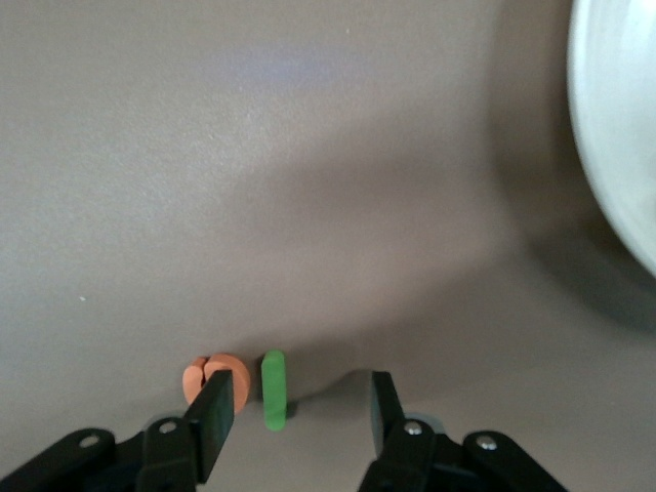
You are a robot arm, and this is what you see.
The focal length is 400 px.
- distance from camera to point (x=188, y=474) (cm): 9
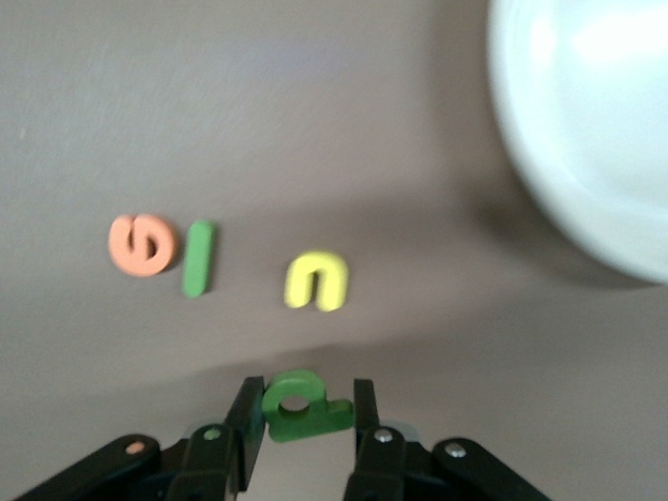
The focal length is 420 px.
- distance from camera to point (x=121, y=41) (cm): 16
